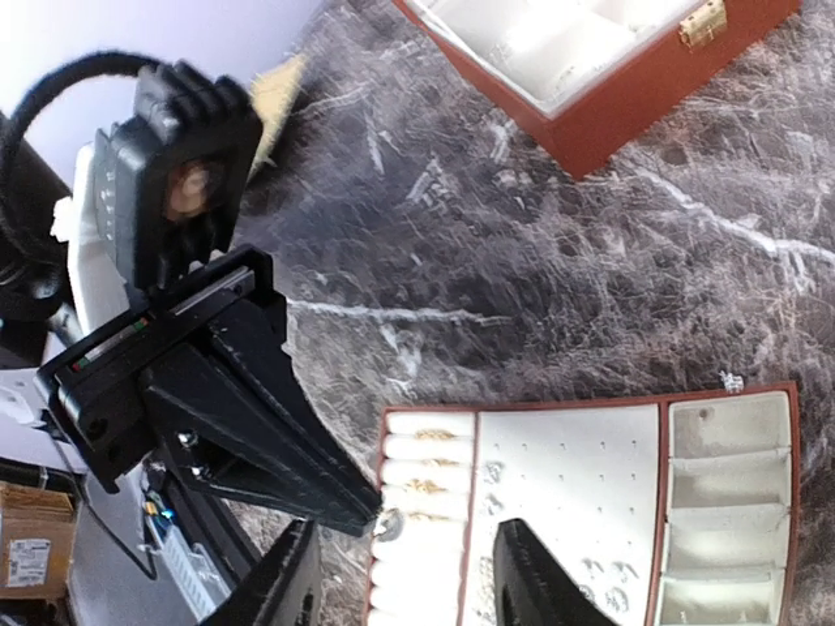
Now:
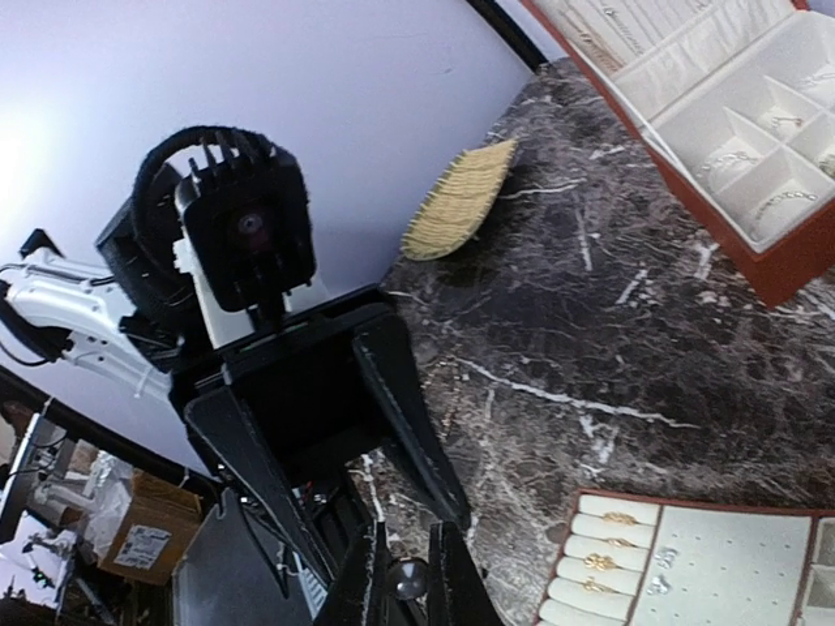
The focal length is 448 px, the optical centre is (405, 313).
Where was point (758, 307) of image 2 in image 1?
[564, 178]
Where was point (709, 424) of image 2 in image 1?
[520, 313]
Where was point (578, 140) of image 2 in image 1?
[369, 43]
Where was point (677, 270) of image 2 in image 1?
[471, 154]
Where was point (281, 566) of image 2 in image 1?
[143, 547]
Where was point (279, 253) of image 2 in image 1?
moved
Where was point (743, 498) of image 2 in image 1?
[573, 392]
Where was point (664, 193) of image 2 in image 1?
[455, 79]
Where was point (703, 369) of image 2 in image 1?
[508, 254]
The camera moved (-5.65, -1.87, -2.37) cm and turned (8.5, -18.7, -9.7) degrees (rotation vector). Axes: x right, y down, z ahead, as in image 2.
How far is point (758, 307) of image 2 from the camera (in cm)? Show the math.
Match in image 1: (564, 178)
Lens distortion: too large to triangulate
Depth by eye ~ 23.9 cm
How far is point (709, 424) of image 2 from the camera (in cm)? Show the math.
Match in image 1: (520, 313)
Lens distortion: too large to triangulate
Depth by eye ~ 23.2 cm
